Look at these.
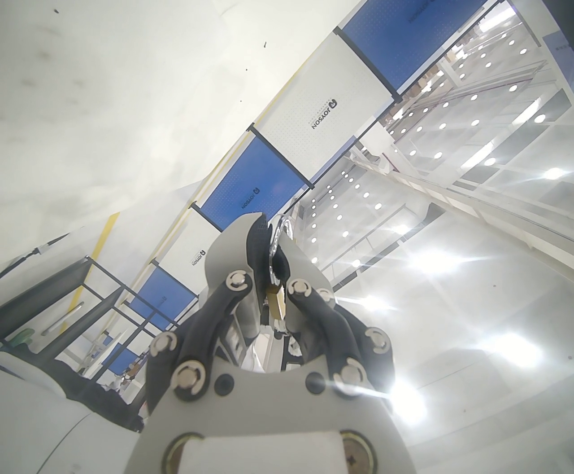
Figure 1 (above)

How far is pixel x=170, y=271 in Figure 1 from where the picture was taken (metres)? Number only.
4.18

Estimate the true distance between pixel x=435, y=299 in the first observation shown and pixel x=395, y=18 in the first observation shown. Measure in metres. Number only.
5.75

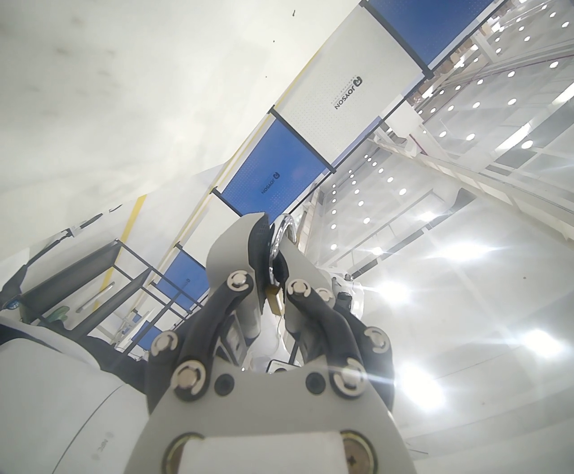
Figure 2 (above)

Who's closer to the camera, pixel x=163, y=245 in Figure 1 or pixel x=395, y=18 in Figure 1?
pixel x=395, y=18 in Figure 1

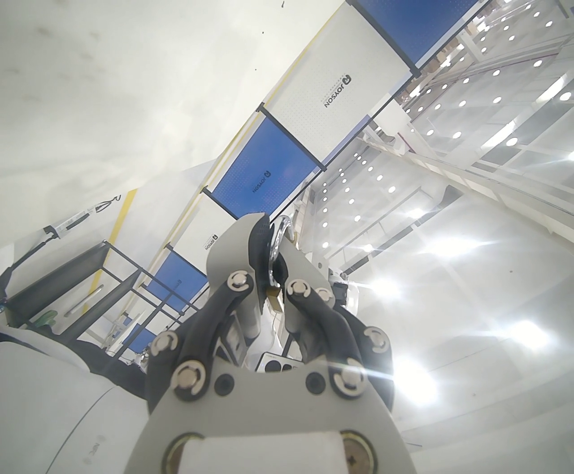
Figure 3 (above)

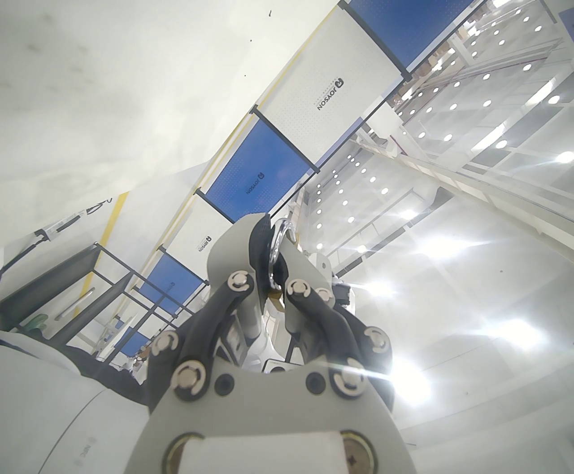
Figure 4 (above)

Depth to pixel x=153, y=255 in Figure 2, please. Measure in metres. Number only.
3.58

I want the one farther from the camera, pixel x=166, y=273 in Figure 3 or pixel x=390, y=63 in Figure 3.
pixel x=166, y=273 in Figure 3

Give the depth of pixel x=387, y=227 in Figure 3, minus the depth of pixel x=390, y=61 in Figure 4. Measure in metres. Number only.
4.49

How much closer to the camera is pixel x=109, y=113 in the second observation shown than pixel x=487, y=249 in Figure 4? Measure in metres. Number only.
4.62

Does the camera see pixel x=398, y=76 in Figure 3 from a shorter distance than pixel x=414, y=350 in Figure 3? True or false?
True.

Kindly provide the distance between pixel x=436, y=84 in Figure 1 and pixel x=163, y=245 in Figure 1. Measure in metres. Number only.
9.48

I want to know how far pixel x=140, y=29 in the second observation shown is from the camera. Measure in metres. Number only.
0.12

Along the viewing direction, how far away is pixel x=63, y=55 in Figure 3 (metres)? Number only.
0.11

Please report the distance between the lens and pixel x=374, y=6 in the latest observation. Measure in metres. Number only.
2.14

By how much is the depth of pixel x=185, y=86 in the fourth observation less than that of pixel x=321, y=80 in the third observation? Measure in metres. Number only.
2.32

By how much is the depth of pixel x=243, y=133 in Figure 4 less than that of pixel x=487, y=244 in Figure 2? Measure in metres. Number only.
1.86

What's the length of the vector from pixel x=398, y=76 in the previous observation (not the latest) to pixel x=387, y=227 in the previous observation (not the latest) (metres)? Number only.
5.15

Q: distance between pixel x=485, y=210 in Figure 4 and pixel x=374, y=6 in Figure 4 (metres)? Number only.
5.35

